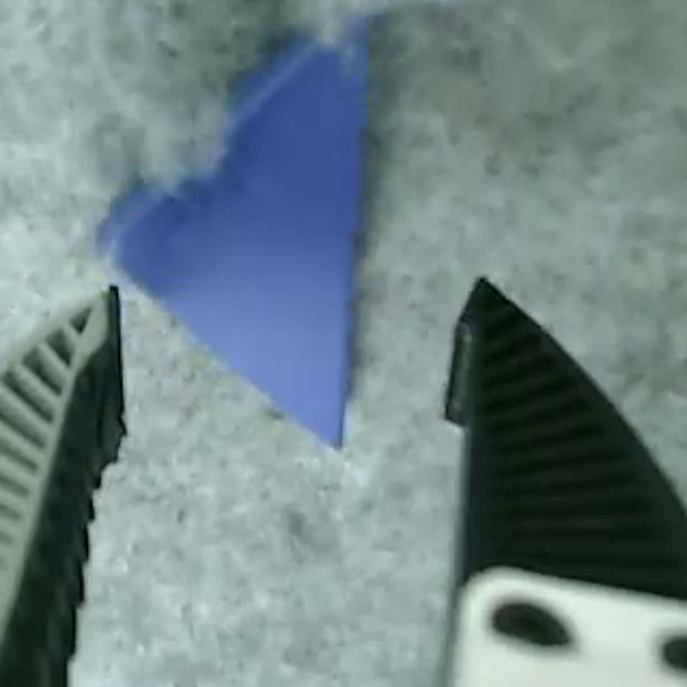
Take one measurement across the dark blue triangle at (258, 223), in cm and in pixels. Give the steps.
Actual span: about 3.3 cm
Endpoints: (110, 212), (361, 232)
Span in pixels = sqrt((361 - 110)^2 + (232 - 212)^2) = 252 px
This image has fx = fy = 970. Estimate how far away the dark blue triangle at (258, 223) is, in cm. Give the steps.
Distance from the camera = focal length * actual span / span in pixels = 970 * 3.3 / 252 = 12.7 cm
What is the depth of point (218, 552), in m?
0.154
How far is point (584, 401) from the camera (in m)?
0.103
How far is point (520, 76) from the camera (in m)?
0.121
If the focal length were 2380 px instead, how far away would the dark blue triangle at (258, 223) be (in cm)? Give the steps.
Distance from the camera = focal length * actual span / span in pixels = 2380 * 3.3 / 252 = 31.2 cm
